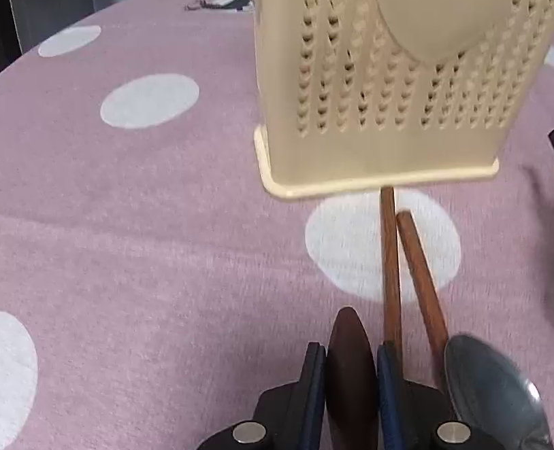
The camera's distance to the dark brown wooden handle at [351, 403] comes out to 0.108 metres.
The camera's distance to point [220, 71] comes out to 0.291 metres.
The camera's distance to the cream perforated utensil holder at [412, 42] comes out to 0.144 metres.
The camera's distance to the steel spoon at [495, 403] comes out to 0.114 metres.
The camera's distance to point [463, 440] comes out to 0.064 metres.
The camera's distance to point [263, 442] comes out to 0.071 metres.
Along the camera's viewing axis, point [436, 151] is 0.194 metres out.
